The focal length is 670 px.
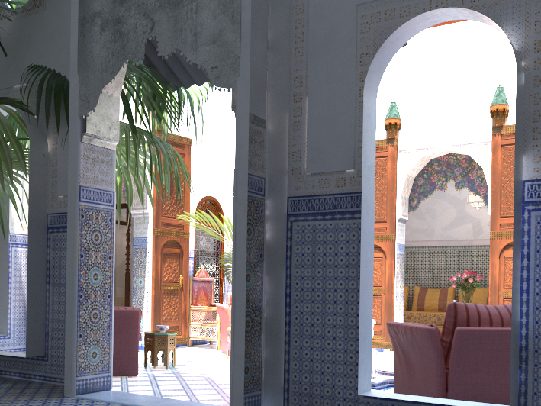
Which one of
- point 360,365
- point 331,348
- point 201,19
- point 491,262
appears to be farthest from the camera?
point 491,262

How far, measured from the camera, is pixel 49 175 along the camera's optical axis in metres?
4.39

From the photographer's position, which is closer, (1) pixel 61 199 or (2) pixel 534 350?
(2) pixel 534 350

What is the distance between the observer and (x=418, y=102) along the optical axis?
26.4 feet

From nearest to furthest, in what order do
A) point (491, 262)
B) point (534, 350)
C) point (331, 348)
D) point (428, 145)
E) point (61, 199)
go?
1. point (534, 350)
2. point (331, 348)
3. point (61, 199)
4. point (491, 262)
5. point (428, 145)

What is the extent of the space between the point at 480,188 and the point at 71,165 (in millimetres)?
5296

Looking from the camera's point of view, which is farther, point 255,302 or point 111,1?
point 111,1

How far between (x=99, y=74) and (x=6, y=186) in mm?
2492

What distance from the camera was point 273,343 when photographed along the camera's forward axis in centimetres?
336

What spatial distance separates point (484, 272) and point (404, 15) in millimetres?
7130

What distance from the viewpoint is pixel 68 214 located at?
3.84 meters

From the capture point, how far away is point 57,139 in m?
4.38

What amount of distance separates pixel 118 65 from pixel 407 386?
7.99 ft

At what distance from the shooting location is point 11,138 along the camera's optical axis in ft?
14.4

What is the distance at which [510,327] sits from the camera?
3546 millimetres

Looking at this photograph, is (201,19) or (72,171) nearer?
(201,19)

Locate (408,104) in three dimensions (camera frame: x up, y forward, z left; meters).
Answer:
(1.13, 8.09, -1.61)

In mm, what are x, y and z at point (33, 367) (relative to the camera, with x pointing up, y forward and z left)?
(-1084, 4292, 1576)

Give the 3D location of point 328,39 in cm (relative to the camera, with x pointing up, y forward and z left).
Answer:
(78, 339, -28)

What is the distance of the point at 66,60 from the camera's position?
439 cm

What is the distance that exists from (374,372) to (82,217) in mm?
2922

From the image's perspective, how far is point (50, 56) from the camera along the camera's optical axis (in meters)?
4.48

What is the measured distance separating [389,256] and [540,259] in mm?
5184
